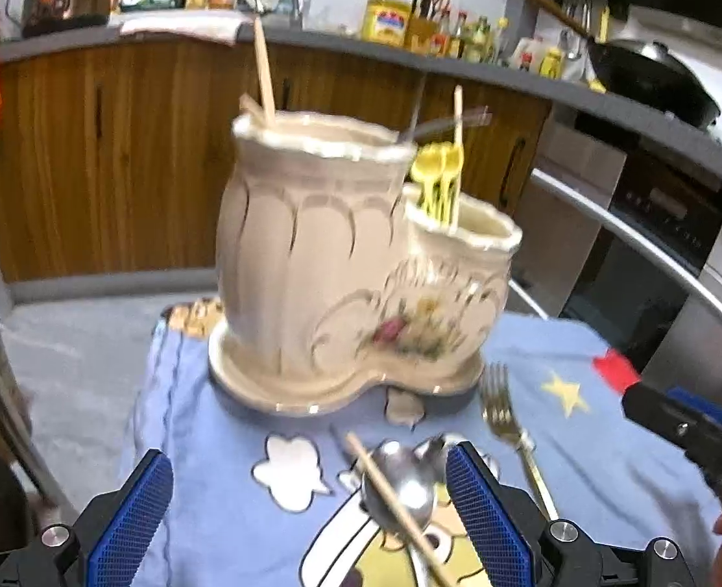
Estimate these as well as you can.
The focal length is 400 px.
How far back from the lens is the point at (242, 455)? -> 188 millimeters.
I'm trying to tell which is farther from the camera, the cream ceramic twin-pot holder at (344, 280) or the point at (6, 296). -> The point at (6, 296).
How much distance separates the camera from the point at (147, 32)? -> 670 millimeters.
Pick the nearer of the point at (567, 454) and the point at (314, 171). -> The point at (314, 171).
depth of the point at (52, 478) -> 408 millimeters.
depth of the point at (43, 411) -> 654 millimeters.
